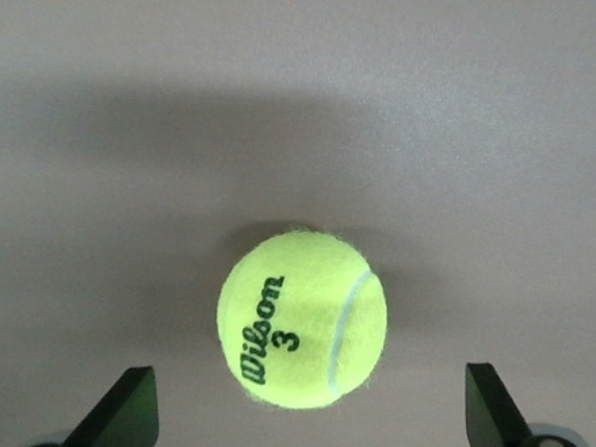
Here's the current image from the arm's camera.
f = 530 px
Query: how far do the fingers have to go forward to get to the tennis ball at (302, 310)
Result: 2.6 centimetres
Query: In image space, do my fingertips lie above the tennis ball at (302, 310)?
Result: no
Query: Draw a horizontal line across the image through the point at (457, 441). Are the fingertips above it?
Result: yes
